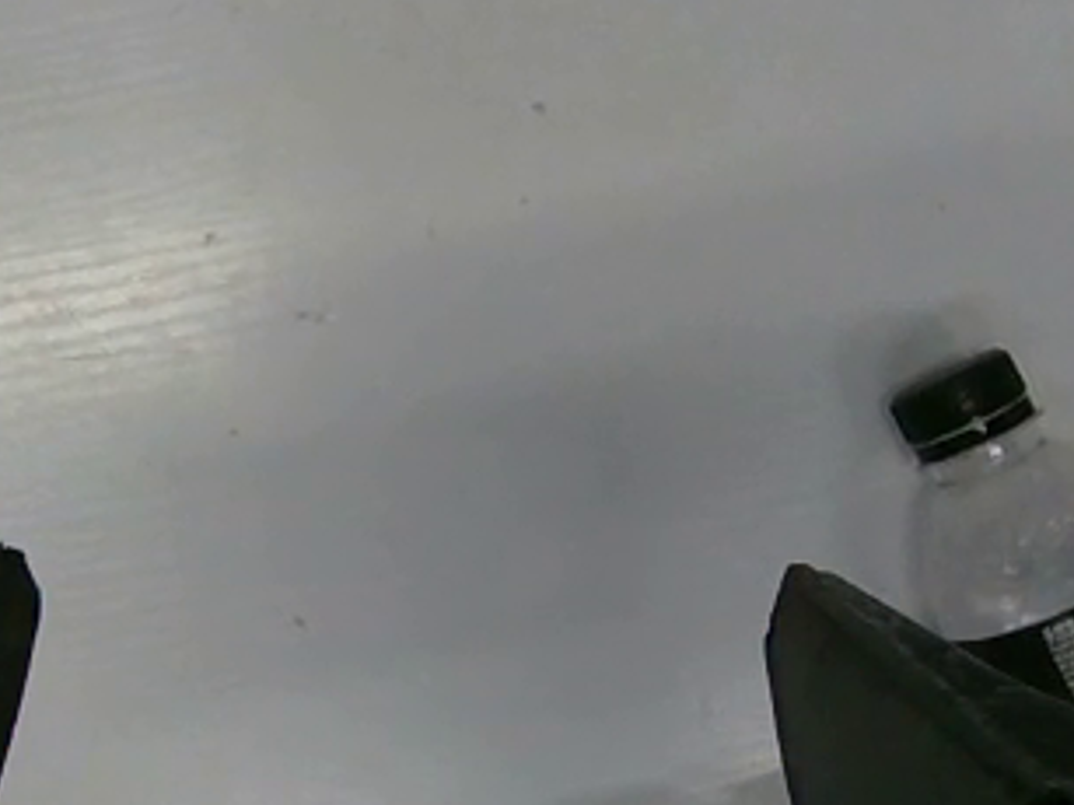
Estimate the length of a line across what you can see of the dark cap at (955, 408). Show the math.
Real size ≈ 3.1 cm
Edges: (902, 435), (1021, 376)
Size in pixels = √((1021 - 902)² + (435 - 376)²) = 133 px
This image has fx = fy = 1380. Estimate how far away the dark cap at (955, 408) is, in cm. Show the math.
Depth = focal length × real size / size in pixels = 1380 × 3.1 / 133 = 32.2 cm
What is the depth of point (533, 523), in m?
0.350
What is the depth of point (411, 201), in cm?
33.8
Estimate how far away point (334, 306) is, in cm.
33.8
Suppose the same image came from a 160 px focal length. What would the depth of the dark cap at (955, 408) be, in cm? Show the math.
Depth = focal length × real size / size in pixels = 160 × 3.1 / 133 = 3.7 cm
